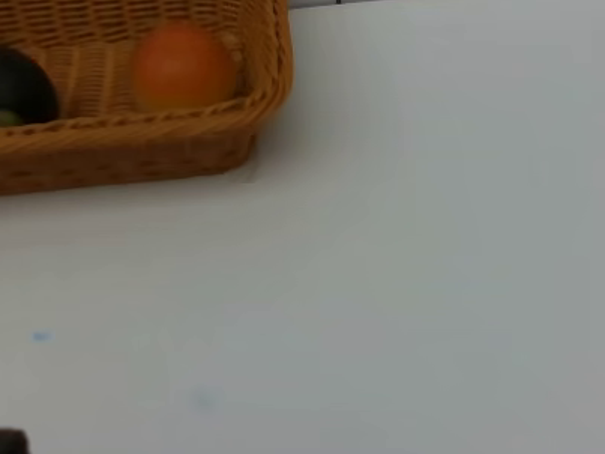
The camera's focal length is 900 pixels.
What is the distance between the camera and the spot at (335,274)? ~49.3cm
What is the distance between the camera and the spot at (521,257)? ~48.9cm
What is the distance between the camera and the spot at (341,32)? ~65.7cm
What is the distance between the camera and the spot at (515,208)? ~51.6cm
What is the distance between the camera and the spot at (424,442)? ~41.5cm
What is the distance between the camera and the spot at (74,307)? ~49.2cm
